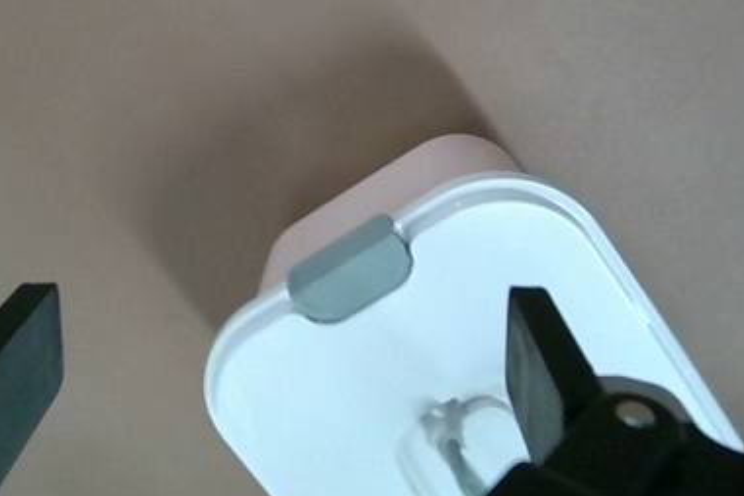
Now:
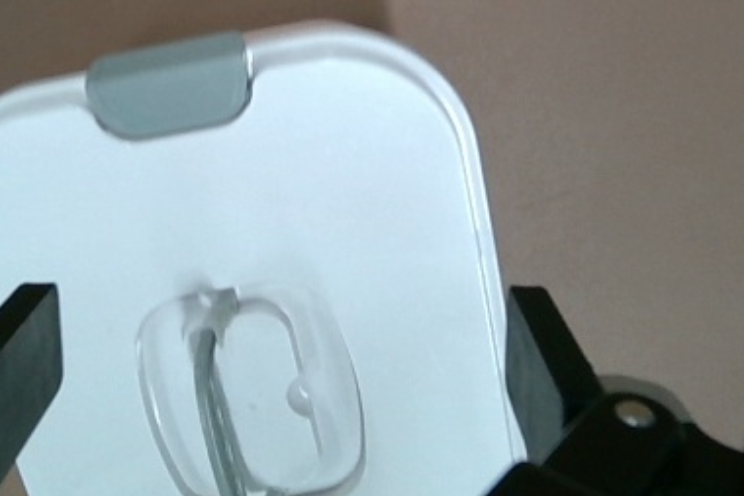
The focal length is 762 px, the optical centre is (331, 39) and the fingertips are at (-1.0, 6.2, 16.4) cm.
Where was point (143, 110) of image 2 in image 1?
[340, 299]
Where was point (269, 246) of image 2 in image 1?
[470, 356]
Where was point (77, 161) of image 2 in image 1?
[306, 353]
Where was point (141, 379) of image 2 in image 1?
[412, 488]
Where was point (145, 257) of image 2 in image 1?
[381, 400]
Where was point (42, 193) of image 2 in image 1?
[289, 383]
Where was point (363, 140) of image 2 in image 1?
[510, 257]
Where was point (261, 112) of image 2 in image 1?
[425, 266]
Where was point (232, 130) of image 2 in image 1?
[409, 286]
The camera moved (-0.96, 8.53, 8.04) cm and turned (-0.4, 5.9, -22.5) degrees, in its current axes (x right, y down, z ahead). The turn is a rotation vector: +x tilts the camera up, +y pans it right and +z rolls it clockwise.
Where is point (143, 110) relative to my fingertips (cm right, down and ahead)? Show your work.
Same point in image 1: (340, 299)
Lens distortion: small
Corrected for the turn = (340, 299) rotated by (0.4, -5.9, 22.5) degrees = (163, 264)
Parallax in y = 264 - 110 = 154 px
Pixels from centre = 264 - 39 = 225 px
Depth = (focal length * move down - pixels from centre * move ahead) / parallax = (762 * 8.53 - 225 * 8.04) / 154 = (6499.86 - 1809) / 154 = 4690.86 / 154 = 30.5 cm
Right of the camera = (x - centre x) * depth / focal length = (143 - 331) * 30.5 / 762 = -7.5 cm
Down from the camera = (y - centre y) * depth / focal length = (110 - 39) * 30.5 / 762 = 2.8 cm
Offset = (right, down, depth) - fingertips = (-7.5, 2.8, 30.5) - (-1.0, 6.2, 16.4) = (-6.5, -3.4, 14.1) cm
Would the fingertips close on that exact spot? no
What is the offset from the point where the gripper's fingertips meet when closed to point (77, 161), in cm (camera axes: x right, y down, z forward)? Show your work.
Same point in image 1: (306, 353)
Lens distortion: small
Corrected for the turn = (306, 353) rotated by (0.4, -5.9, 22.5) degrees = (110, 303)
Parallax in y = 303 - 161 = 142 px
Pixels from centre = 303 - 39 = 264 px
Depth = (focal length * move down - pixels from centre * move ahead) / parallax = (762 * 8.53 - 264 * 8.04) / 142 = (6499.86 - 2122.56) / 142 = 4377.3 / 142 = 30.8 cm
Right of the camera = (x - centre x) * depth / focal length = (77 - 331) * 30.8 / 762 = -10.3 cm
Down from the camera = (y - centre y) * depth / focal length = (161 - 39) * 30.8 / 762 = 4.9 cm
Offset = (right, down, depth) - fingertips = (-10.3, 4.9, 30.8) - (-1.0, 6.2, 16.4) = (-9.3, -1.3, 14.4) cm
Would the fingertips close on that exact spot? no
